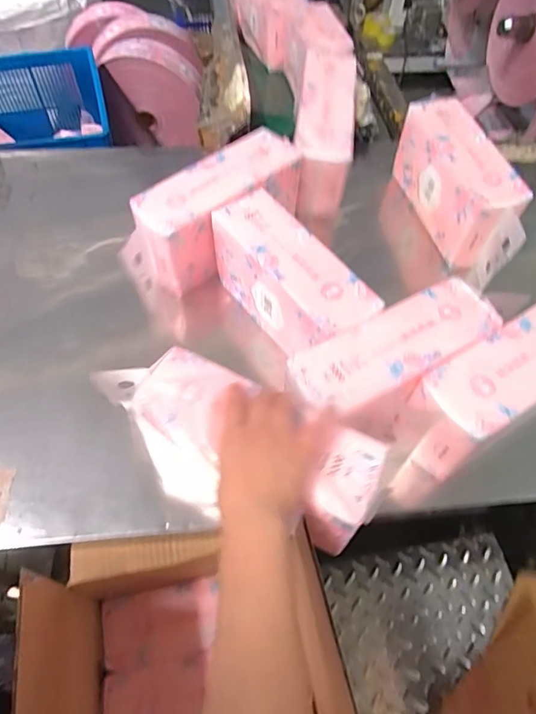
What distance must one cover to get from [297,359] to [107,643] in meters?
0.454

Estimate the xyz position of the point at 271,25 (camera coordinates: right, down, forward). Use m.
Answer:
(0.007, -0.706, 0.996)

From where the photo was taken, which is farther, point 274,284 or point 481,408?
point 274,284

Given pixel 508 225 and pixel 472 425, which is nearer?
pixel 472 425

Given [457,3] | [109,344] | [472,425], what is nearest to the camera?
[472,425]

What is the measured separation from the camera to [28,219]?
30.94 inches

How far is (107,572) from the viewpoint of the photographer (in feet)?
1.767

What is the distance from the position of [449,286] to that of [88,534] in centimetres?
51.1

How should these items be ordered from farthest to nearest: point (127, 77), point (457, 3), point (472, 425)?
point (457, 3) > point (127, 77) > point (472, 425)

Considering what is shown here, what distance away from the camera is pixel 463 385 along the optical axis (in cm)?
49.6

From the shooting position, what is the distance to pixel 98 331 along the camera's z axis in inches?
31.10

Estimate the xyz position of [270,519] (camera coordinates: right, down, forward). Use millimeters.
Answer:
(2, 122, 351)

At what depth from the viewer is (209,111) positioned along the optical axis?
0.919 meters

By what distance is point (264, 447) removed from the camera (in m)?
0.401

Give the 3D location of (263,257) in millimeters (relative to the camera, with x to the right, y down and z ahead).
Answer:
(-6, -124, 588)

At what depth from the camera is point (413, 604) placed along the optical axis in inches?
30.28

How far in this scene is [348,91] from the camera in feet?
2.454

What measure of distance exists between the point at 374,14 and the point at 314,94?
1.973 m

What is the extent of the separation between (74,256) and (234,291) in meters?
0.296

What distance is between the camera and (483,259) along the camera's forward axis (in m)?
0.714

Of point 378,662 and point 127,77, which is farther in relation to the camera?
point 127,77

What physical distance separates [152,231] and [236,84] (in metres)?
0.445

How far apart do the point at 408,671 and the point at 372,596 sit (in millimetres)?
111
